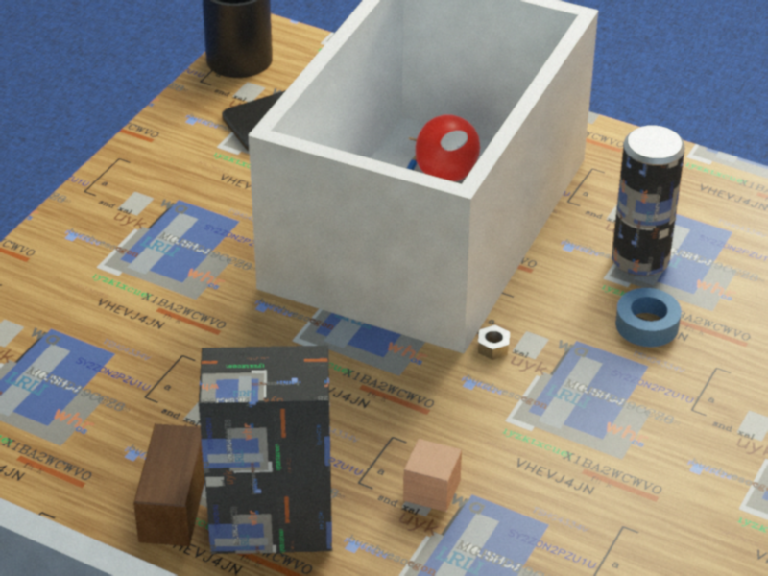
[INFO] the surface at <679, 165> range from camera: 1.6 metres.
[INFO] true distance the coin at pixel <454, 140> to the block at pixel <170, 486>: 0.5 metres.
[INFO] the block at pixel <170, 486> depth value: 1.5 metres.
[INFO] the surface at <135, 494> z-depth: 1.4 metres.
[INFO] lens-to-coin at pixel <454, 140> distance: 1.8 metres.
